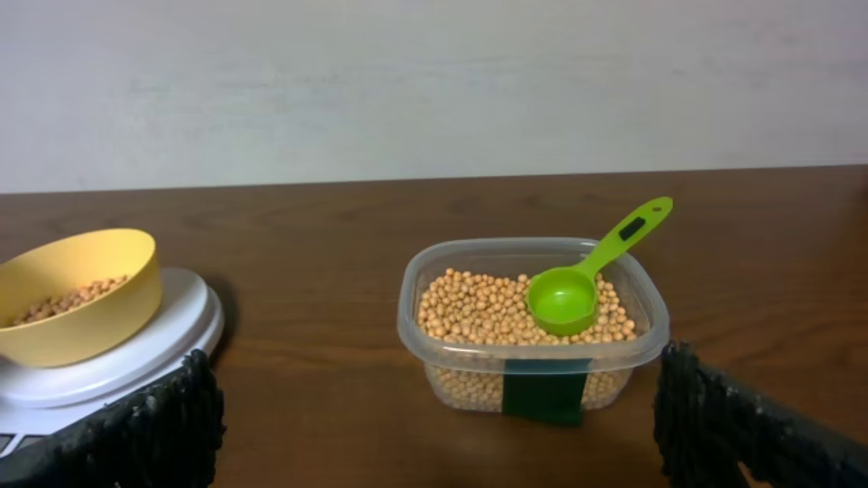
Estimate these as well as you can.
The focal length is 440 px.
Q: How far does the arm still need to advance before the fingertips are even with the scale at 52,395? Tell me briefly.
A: 13.6 centimeters from the fingertips.
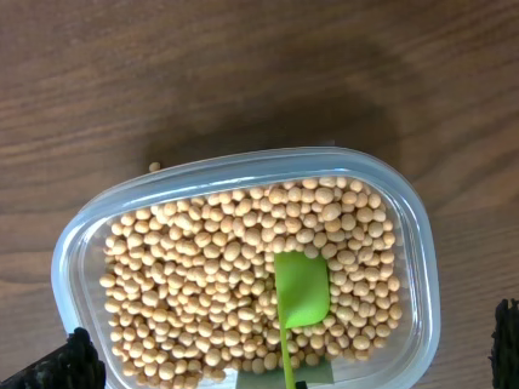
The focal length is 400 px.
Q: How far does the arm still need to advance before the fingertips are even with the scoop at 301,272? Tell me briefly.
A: 7.7 centimeters from the fingertips.
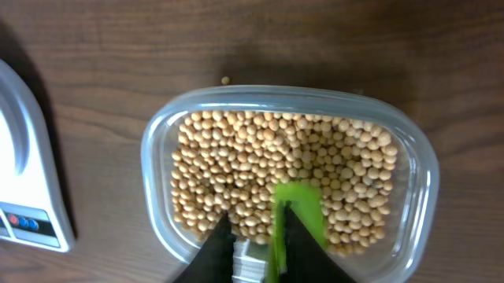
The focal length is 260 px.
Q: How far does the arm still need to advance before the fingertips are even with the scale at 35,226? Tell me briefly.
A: 14.3 centimeters from the fingertips.
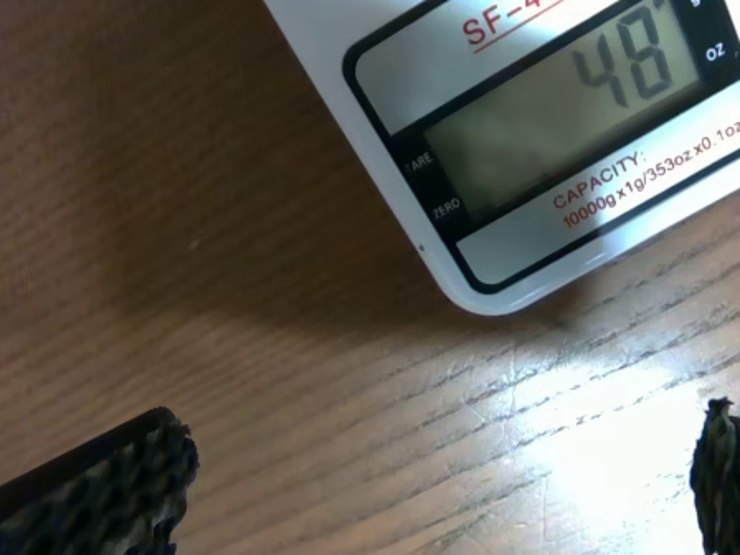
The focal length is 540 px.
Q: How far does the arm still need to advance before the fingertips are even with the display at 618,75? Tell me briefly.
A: 3.6 centimeters from the fingertips.
